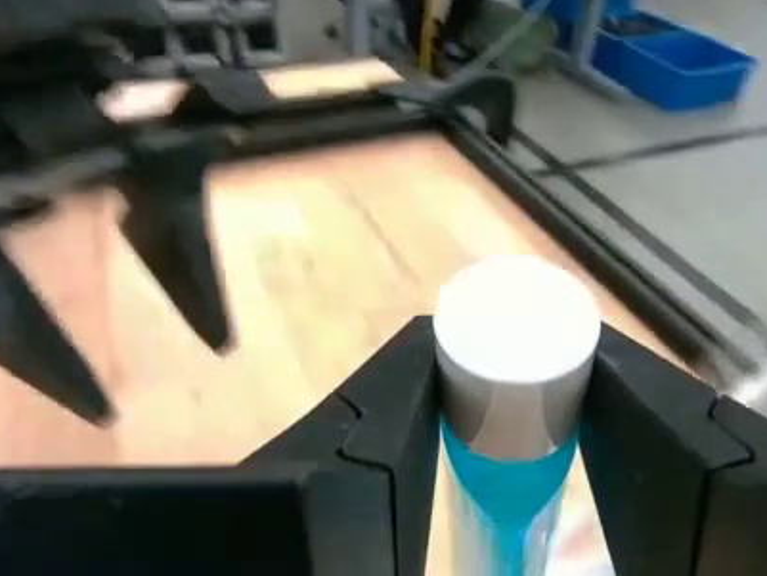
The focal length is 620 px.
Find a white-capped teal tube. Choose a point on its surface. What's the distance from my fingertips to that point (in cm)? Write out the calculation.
Where the fingertips would meet: at (502, 340), depth ≈ 10.9 cm
White-capped teal tube: at (519, 318), depth ≈ 8.6 cm
Ahead = object depth − fingertip depth = 8.6 − 10.9 = -2.3 cm
Right of the fingertips ≈ 0.0 cm
Down from the fingertips ≈ -0.7 cm
Straight-line distance = √(ahead² + right² + down²) = √((-2.3)² + 0.0² + (-0.7)²) = 2.4 cm
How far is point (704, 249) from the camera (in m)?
1.95
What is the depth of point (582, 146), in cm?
246.0
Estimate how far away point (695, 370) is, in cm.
36.4
